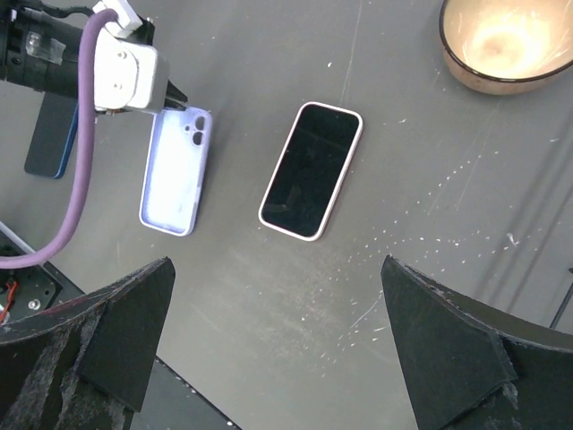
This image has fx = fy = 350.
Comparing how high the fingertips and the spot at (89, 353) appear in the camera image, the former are higher.
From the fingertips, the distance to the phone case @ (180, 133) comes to 0.321 m.
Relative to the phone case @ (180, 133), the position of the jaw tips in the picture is lower.
